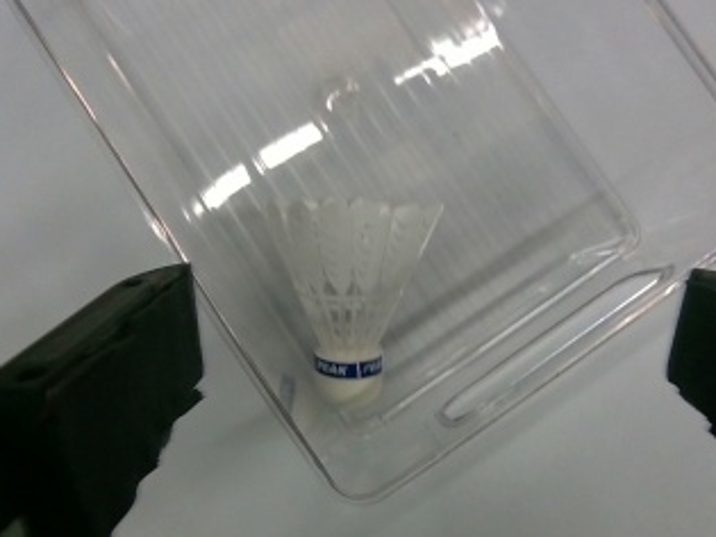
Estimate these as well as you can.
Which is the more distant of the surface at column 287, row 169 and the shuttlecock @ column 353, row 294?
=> surface at column 287, row 169
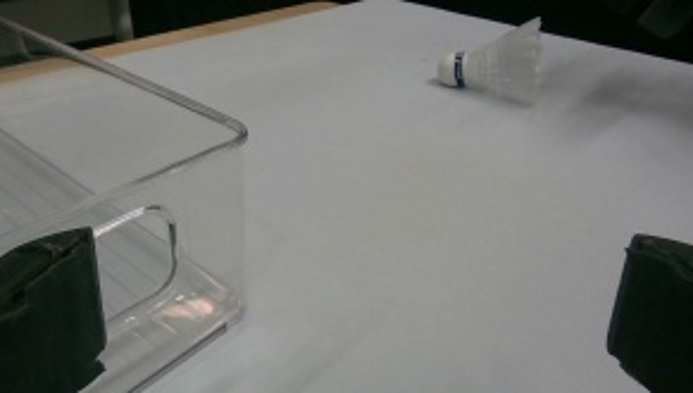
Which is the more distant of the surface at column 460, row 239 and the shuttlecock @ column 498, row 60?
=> shuttlecock @ column 498, row 60
